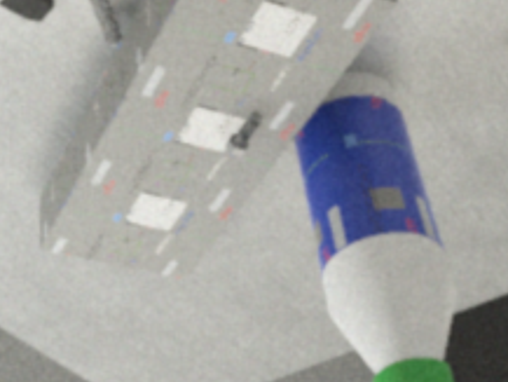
The point at (85, 238) sits 49.8 cm from the camera.
Along the camera's viewing axis, the bottle at pixel (380, 244) is 42.2 cm out.
The distance between the camera and the box at pixel (199, 78) comes out to 42.5 cm.
Going straight from the box at pixel (199, 78) to the bottle at pixel (380, 244) covers 10.2 cm.
The estimated distance from the point at (225, 324) to the point at (85, 238) is 17.2 cm.
